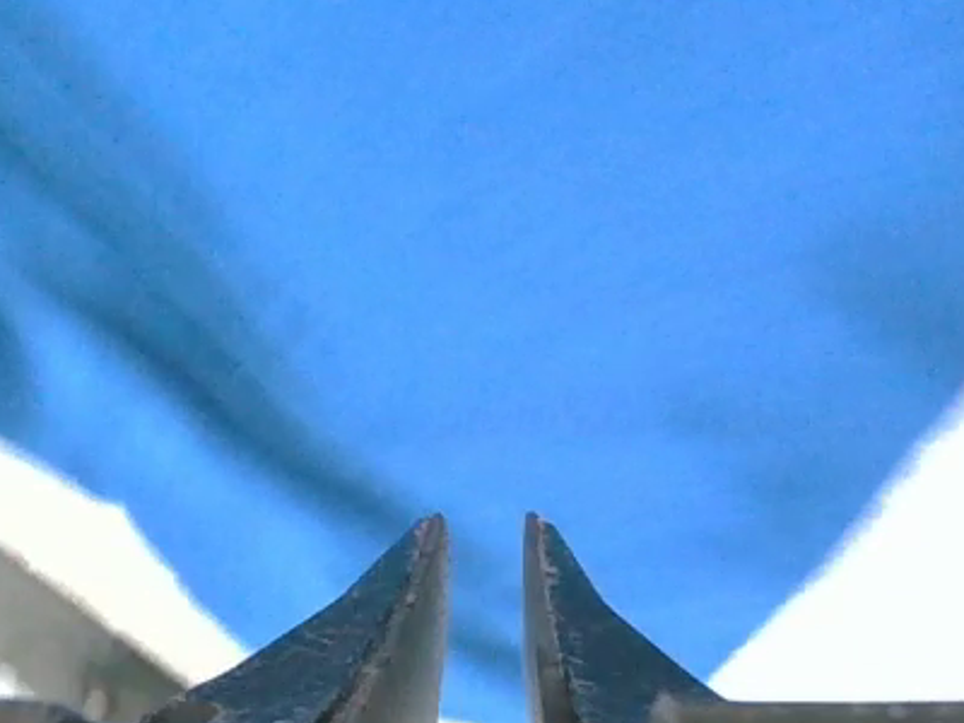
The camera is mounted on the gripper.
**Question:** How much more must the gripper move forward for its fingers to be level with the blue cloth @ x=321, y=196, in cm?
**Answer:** Estimated 12.7 centimeters.

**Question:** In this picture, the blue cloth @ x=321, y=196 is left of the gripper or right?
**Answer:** I'd say left.

